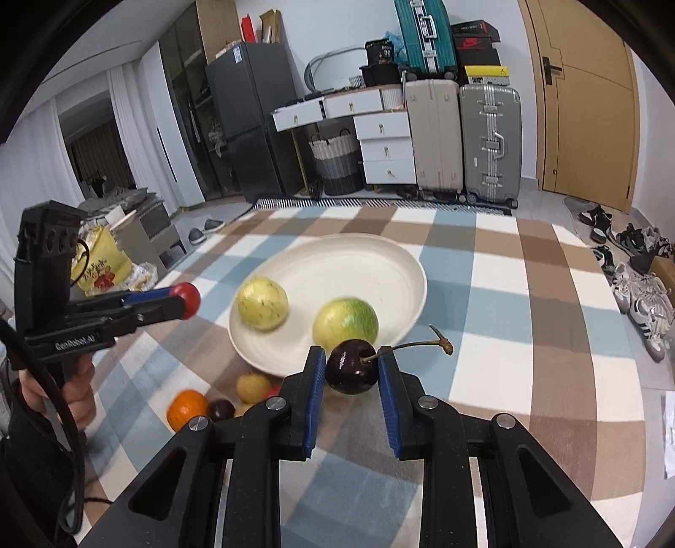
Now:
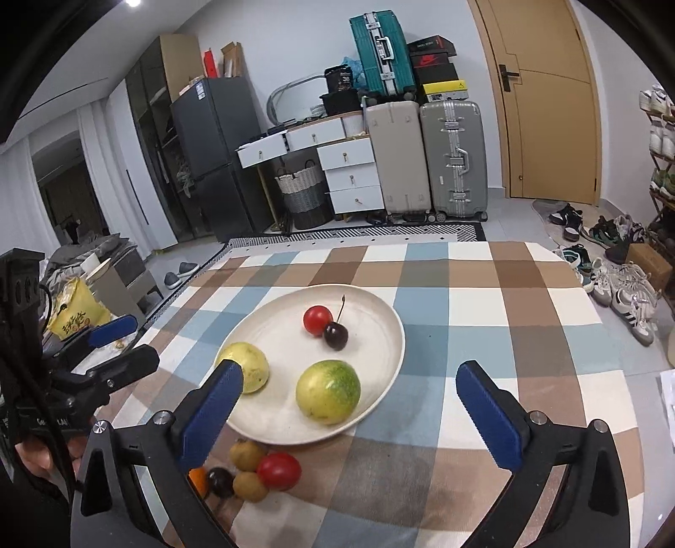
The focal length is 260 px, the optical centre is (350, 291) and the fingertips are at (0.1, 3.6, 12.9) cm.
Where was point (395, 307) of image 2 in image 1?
[420, 260]
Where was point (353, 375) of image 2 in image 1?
[372, 313]
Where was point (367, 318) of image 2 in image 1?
[391, 268]
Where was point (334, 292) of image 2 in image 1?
[361, 243]
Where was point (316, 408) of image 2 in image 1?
[331, 340]
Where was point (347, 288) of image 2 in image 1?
[374, 240]
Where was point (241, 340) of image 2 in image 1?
[263, 276]
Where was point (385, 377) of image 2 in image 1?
[404, 321]
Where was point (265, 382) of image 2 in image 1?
[283, 319]
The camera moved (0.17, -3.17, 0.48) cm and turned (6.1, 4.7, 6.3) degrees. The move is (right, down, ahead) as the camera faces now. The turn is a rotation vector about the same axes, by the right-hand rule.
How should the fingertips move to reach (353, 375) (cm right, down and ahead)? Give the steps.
Same point in image 1: (372, 313)
Lens distortion: too large to triangulate
Depth ~ 21.8 cm
Right of the camera ~ 0.3 cm
Down from the camera ~ 7.3 cm
Offset = (right, down, depth) - fingertips = (0.3, 7.3, 21.8) - (0.1, 3.6, 12.9) = (0.2, 3.7, 8.9) cm
If I closed now, would that point be between the fingertips? no
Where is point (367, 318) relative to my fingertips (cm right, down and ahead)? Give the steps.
Same point in image 1: (391, 268)
Lens distortion: small
With the camera's turn undone = (391, 268) rotated by (-6.1, -4.7, -6.3) degrees = (368, 293)
Parallax in y = 293 - 318 = -25 px
Pixels from centre = 293 - 291 = 2 px
Depth = (focal length * move down - pixels from centre * move ahead) / parallax = (260 * (-3.17) - 2 * 0.48) / (-25) = (-824.2 - 0.96) / (-25) = -825.16 / (-25) = 33.0 cm
Right of the camera = (x - centre x) * depth / focal length = (367 - 350) * 33.0 / 260 = 2.2 cm
Down from the camera = (y - centre y) * depth / focal length = (318 - 291) * 33.0 / 260 = 3.4 cm
Offset = (right, down, depth) - fingertips = (2.2, 3.4, 33.0) - (0.1, 3.6, 12.9) = (2.1, -0.2, 20.1) cm
If I closed now, would that point be between the fingertips? no
